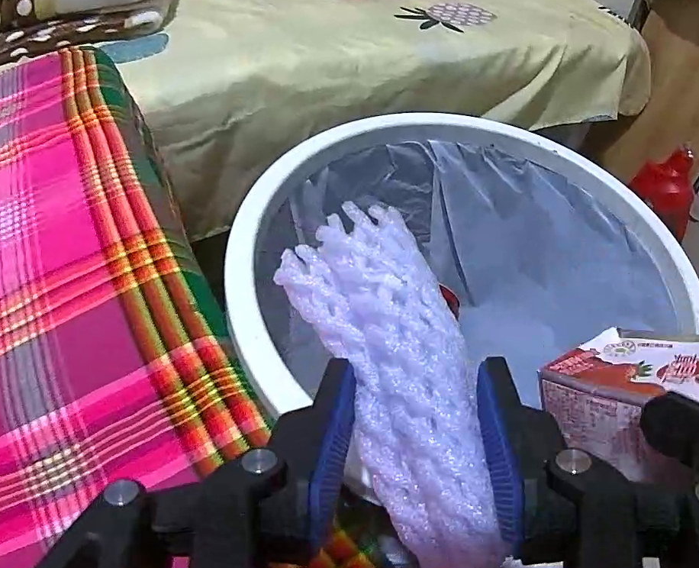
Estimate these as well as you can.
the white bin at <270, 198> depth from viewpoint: 8.7 inches
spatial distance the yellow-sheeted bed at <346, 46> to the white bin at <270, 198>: 15.7 inches
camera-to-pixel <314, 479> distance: 3.2 inches
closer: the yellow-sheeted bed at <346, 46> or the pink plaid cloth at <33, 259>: the pink plaid cloth
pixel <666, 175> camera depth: 30.8 inches
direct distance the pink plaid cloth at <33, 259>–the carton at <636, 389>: 9.9 inches
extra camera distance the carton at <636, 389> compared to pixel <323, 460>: 1.6 inches
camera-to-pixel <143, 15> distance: 20.2 inches
